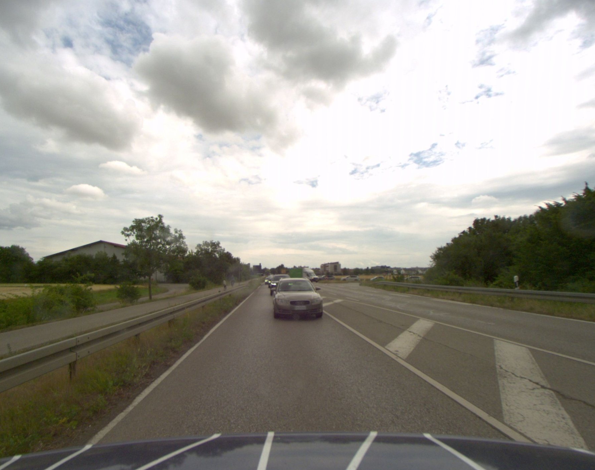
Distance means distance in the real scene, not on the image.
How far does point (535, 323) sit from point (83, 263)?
67.0 metres

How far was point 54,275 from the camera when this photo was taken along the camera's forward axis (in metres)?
55.1

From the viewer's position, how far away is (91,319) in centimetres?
1183

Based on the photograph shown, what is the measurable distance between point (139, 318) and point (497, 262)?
103 ft

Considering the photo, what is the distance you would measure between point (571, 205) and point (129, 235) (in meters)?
28.5

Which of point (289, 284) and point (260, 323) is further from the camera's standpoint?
point (289, 284)

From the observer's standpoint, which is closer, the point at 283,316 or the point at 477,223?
the point at 283,316

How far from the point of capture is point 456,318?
10926 mm

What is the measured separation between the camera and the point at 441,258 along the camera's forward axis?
3143 cm

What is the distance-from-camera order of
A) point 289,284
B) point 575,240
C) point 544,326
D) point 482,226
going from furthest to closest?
point 482,226 > point 575,240 > point 289,284 > point 544,326

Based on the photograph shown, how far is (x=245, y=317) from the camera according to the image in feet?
38.2

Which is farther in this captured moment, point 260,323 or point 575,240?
point 575,240

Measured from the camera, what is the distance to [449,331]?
28.1ft

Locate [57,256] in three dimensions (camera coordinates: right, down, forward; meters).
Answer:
(-57.32, 4.97, 67.66)

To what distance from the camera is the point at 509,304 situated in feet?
43.4

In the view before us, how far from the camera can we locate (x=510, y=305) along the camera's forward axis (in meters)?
12.9

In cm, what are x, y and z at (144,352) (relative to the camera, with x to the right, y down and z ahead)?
(-299, 227, 541)

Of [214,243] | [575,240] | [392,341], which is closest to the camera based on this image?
[392,341]

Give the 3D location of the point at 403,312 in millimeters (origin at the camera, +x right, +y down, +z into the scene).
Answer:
(4274, 3220, 12490)

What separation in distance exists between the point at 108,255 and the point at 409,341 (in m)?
63.7

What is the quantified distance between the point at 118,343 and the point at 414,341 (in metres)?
6.47

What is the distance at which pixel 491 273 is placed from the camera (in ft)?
101

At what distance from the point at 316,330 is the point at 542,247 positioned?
59.6 feet
